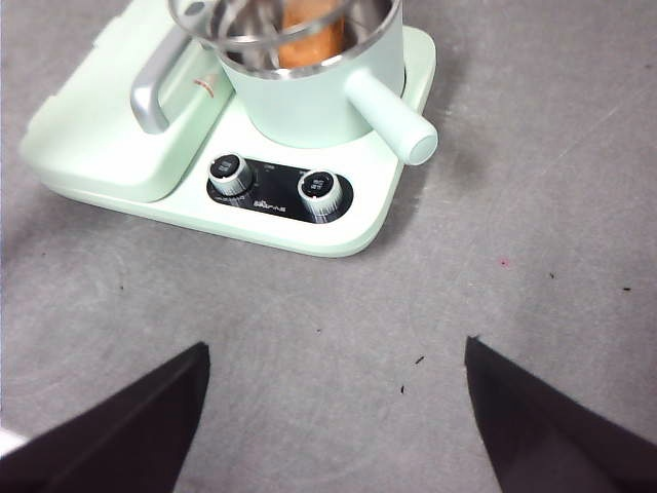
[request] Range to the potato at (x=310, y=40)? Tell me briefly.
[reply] It's roughly 366 millimetres from the lens.
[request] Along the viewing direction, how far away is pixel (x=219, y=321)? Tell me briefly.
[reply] Roughly 405 millimetres.
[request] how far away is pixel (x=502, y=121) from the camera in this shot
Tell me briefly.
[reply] Around 454 millimetres.
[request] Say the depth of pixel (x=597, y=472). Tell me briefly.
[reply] Maybe 69 millimetres.
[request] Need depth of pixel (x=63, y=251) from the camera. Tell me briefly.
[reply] About 477 millimetres from the camera.
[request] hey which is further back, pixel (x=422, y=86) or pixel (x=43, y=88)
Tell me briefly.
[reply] pixel (x=43, y=88)
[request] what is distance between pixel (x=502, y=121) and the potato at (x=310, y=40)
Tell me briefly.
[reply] Just about 207 millimetres.
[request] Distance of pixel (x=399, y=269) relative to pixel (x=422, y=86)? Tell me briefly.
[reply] About 168 millimetres.
